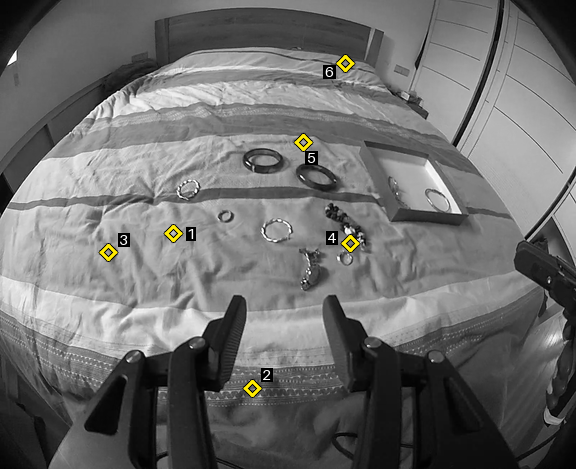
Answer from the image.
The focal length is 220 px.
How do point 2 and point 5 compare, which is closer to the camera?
It looks like point 2 is nearer.
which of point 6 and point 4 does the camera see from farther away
Point 6 is the more distant one.
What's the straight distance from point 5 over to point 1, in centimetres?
I'd say 32.6 centimeters.
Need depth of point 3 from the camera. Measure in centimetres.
Roughly 24.4 centimeters from the viewpoint.
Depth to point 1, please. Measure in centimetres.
It's 27.6 centimeters away.
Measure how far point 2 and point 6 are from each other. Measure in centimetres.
~178.7 centimeters
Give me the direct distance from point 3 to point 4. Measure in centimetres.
roughly 35.2 centimeters
